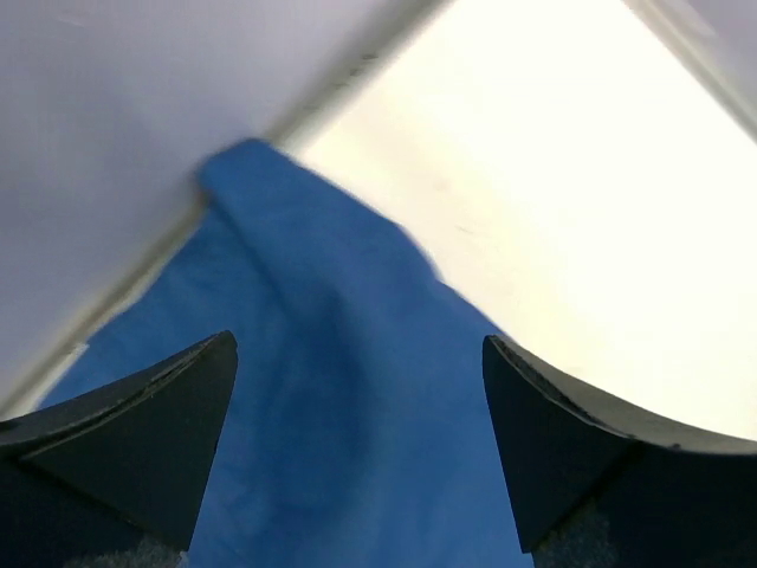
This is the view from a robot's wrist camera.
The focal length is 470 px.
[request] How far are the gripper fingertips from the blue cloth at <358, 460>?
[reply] 0.188 m
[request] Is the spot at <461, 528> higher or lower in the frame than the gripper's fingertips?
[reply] lower
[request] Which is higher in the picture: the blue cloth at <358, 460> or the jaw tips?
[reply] the jaw tips
